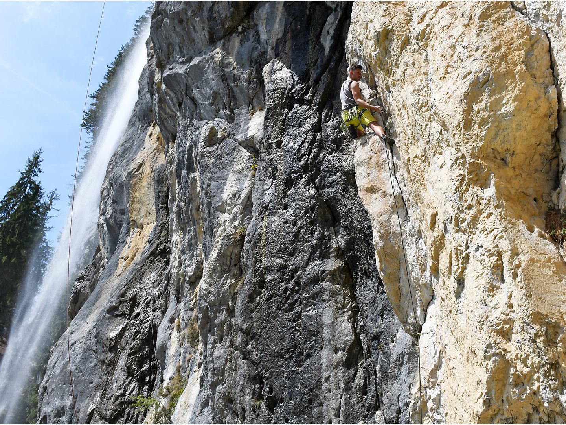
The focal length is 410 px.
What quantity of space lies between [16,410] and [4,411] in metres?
0.60

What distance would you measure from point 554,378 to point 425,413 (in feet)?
6.52

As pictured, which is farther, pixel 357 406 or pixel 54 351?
pixel 54 351

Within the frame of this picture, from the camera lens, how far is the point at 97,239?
2543 centimetres

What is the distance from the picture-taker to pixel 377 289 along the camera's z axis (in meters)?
5.95

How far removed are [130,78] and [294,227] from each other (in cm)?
2279

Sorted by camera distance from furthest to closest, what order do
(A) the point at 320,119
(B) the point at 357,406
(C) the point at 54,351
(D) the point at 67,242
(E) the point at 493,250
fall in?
(D) the point at 67,242 → (C) the point at 54,351 → (A) the point at 320,119 → (B) the point at 357,406 → (E) the point at 493,250

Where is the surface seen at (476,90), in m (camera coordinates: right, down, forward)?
(1.87, -1.18, 3.90)

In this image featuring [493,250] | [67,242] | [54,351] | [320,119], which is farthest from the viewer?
[67,242]

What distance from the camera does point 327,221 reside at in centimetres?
675

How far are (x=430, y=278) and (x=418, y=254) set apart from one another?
0.38 meters

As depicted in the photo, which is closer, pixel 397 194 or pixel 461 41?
pixel 461 41

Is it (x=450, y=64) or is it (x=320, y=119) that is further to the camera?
(x=320, y=119)

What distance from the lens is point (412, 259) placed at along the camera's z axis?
5198mm

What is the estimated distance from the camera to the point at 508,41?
12.4ft

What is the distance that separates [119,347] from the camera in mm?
10731

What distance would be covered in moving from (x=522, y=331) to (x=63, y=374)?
1143cm

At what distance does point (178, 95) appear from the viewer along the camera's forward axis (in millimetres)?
11398

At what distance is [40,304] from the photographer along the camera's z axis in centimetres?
2802

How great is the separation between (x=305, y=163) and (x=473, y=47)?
11.9 ft

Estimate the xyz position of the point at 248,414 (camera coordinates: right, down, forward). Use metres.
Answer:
(-0.56, 3.29, 6.69)

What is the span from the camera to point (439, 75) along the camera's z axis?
14.3ft

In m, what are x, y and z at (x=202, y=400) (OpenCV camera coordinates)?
(-1.51, 3.54, 7.78)
